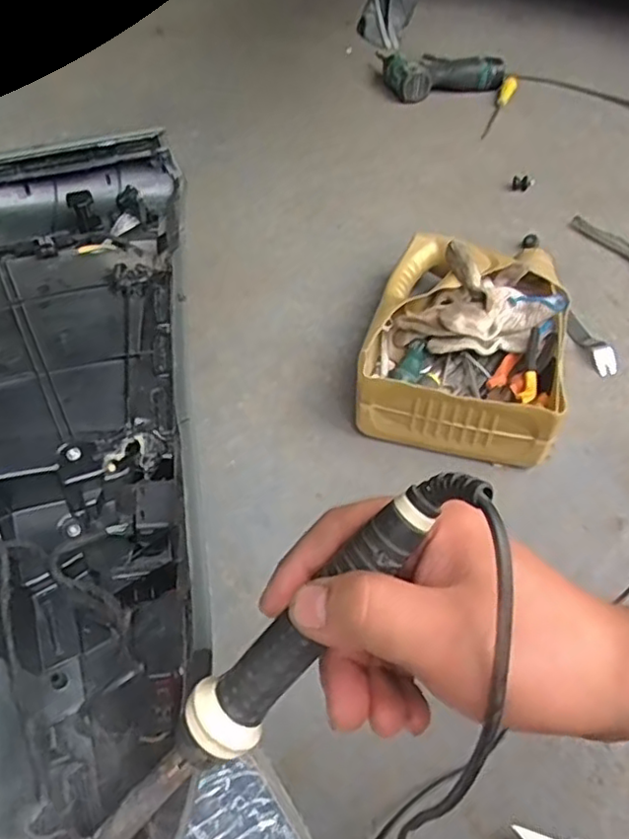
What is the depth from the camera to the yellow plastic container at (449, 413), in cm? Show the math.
Edge pixels: (444, 235), (444, 454)
Real size across the view: about 24.9 cm
Apparent size = 454 - 235 = 219 px
Focal length: about 650 px
Depth = focal length * real size / apparent size = 650 * 24.9 / 219 = 73.9 cm
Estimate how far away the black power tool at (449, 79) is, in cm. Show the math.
Edge pixels: (381, 74), (504, 80)
Real size across the view: about 23.0 cm
Apparent size = sqrt((504 - 381)^2 + (80 - 74)^2) = 123 px
Depth = focal length * real size / apparent size = 650 * 23.0 / 123 = 121.5 cm
